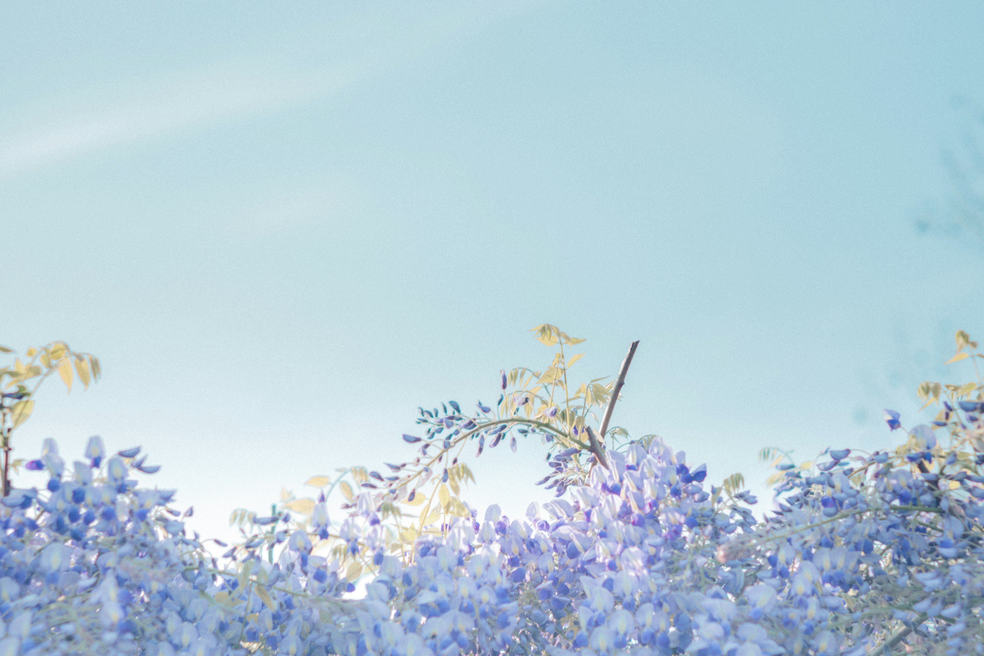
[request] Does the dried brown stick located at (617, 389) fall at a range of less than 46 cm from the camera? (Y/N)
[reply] N.
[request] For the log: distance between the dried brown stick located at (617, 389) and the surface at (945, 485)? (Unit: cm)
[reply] 28.1 cm.
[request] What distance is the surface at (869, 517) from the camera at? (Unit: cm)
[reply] 66.9 cm.
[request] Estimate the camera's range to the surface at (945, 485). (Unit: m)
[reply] 0.658 m.
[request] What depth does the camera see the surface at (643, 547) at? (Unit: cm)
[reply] 65.3 cm.
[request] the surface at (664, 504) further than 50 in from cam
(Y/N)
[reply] N.
